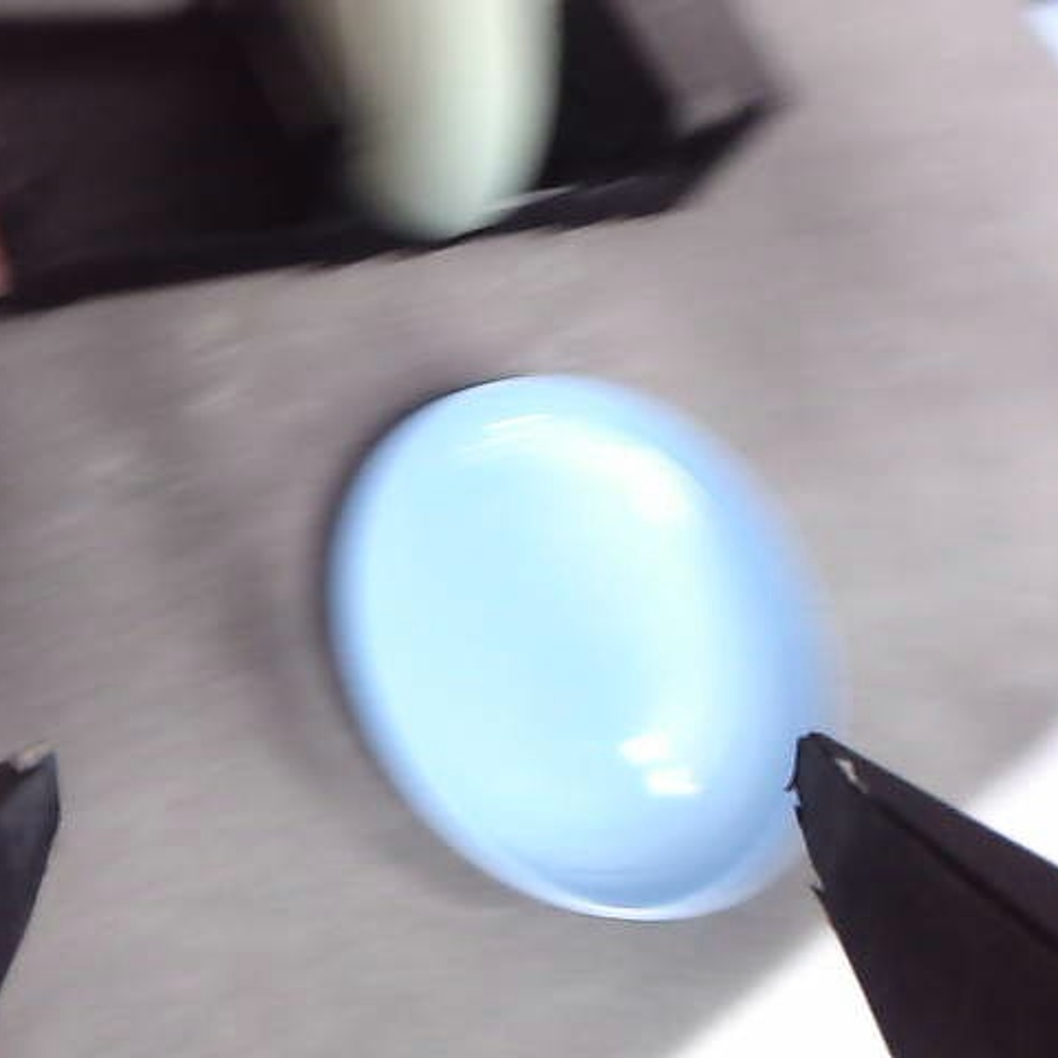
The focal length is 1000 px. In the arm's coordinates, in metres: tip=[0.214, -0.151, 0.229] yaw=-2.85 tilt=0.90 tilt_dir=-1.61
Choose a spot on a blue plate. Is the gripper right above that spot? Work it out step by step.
Blue plate: at (578, 629)
Spot straight below the gripper: (166, 937)
Gap right in the image ≈ 0.143 m
Gap up in the image ≈ 0.115 m
Image right, in the arm's axes = (cos(yaw), sin(yaw)) = (cos(-2.85), sin(-2.85)) = (-0.958, -0.287)
Image up, in the arm's axes = (-sin(yaw), cos(yaw)) = (0.287, -0.958)
Move = gap right × image right + gap up × image up = 0.143 × (-0.958, -0.287) + 0.115 × (0.287, -0.958) = (-0.104, -0.151) m
Target = tip + move = (0.214, -0.151) + (-0.104, -0.151) = (0.110, -0.302) m
Length of the move = √((-0.104)² + (-0.151)²) = 0.183 m
Lined up (within 0.02 m)? 0.183 ≥ 0.02, so no
